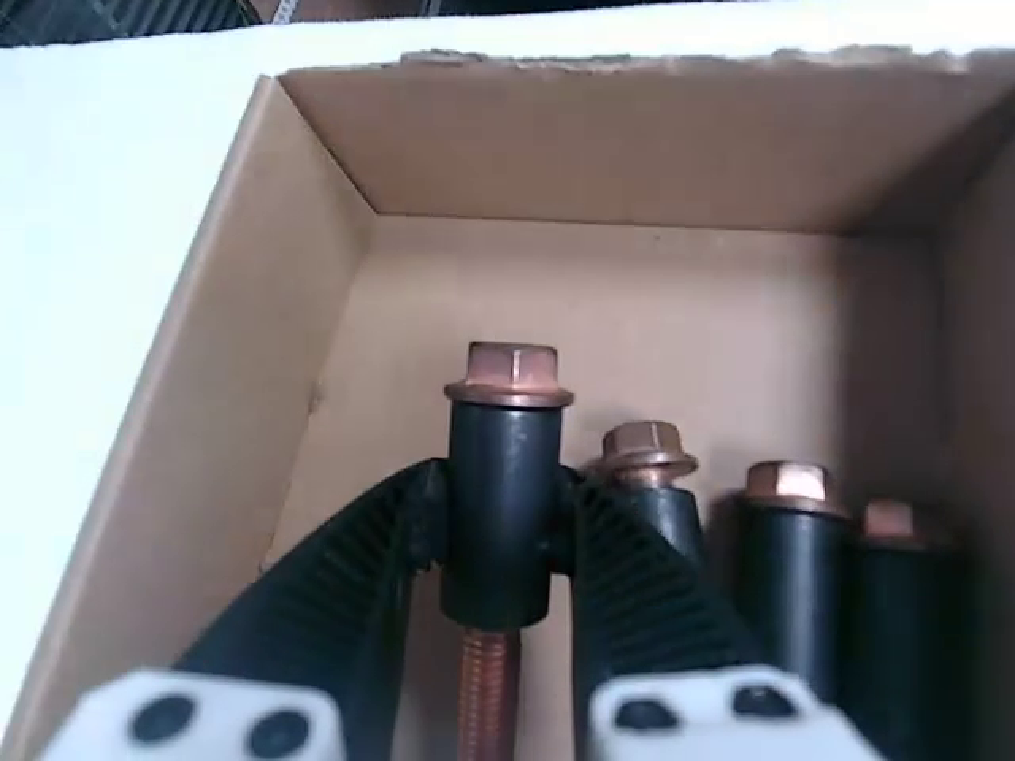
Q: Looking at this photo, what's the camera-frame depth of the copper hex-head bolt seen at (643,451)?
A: around 14 cm
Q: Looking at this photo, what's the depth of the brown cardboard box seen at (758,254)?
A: around 17 cm
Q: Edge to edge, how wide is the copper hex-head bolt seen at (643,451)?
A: around 2 cm
